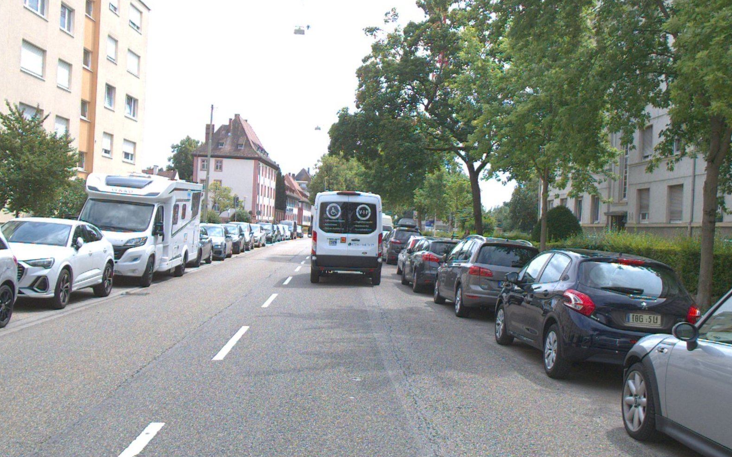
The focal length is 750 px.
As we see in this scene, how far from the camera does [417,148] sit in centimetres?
3542

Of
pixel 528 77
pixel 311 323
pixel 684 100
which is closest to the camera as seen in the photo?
pixel 311 323

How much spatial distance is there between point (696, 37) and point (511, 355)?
5663 mm

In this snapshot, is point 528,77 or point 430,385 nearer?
point 430,385

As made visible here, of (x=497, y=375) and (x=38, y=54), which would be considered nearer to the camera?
(x=497, y=375)

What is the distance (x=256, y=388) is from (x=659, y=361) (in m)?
3.59

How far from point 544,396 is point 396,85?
35833 mm

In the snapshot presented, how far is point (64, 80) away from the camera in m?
38.6

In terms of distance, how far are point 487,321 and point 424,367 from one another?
595 cm

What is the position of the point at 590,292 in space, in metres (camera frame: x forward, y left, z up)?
(8.44, -2.51, -0.68)

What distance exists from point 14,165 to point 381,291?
52.2 ft

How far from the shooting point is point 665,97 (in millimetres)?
14362

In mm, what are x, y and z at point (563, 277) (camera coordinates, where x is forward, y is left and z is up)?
(8965, -2349, -560)

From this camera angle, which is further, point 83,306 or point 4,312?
point 83,306

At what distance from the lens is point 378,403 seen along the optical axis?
6.77 meters

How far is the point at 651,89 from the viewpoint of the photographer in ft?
49.0

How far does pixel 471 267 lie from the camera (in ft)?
47.4

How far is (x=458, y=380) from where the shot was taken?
790 centimetres

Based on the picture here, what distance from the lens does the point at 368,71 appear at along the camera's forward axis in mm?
37172

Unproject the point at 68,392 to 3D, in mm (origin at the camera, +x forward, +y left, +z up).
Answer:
(7026, 2808, -1471)

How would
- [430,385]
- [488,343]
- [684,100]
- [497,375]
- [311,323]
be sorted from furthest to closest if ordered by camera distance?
[684,100] > [311,323] > [488,343] > [497,375] > [430,385]

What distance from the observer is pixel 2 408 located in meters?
6.28

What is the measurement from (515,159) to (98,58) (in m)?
27.3
